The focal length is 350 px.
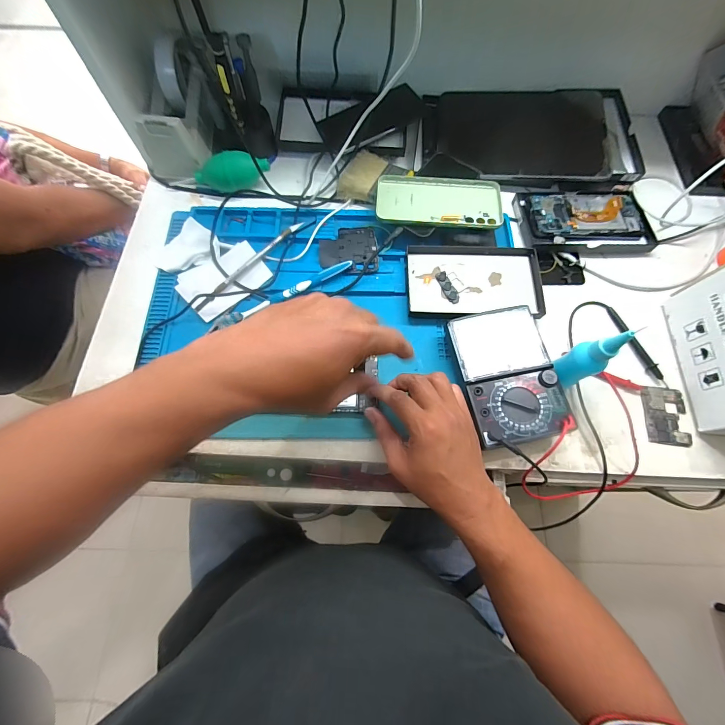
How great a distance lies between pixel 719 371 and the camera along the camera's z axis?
38.1cm

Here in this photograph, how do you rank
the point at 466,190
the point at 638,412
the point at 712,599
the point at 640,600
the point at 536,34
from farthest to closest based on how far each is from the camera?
1. the point at 640,600
2. the point at 712,599
3. the point at 536,34
4. the point at 466,190
5. the point at 638,412

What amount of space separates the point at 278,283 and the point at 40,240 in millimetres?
370

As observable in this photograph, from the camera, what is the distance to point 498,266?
1.517 feet

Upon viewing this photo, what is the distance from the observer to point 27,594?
882mm

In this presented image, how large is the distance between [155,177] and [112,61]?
13.5 centimetres

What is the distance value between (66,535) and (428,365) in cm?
35.3

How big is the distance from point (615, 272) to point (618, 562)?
46.27 inches

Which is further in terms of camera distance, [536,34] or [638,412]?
[536,34]

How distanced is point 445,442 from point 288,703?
0.208 meters

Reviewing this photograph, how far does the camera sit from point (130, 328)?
1.406 ft

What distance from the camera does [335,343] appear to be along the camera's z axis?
9.32 inches

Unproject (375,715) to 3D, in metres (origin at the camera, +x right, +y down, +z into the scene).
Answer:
(0.007, 0.198, 0.194)

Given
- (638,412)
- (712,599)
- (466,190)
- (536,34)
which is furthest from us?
(712,599)

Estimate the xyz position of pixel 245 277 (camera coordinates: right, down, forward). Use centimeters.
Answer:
(-15.2, -11.1, 44.9)

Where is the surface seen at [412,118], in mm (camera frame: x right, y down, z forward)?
(79, -382, 542)

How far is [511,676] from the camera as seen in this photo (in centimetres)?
23.4

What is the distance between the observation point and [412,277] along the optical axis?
453 millimetres

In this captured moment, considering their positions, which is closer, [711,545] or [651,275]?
[651,275]

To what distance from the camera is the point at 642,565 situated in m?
1.109

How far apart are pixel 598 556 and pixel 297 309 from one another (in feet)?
4.906

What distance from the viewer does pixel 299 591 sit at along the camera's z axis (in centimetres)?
29.8

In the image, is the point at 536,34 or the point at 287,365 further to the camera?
the point at 536,34
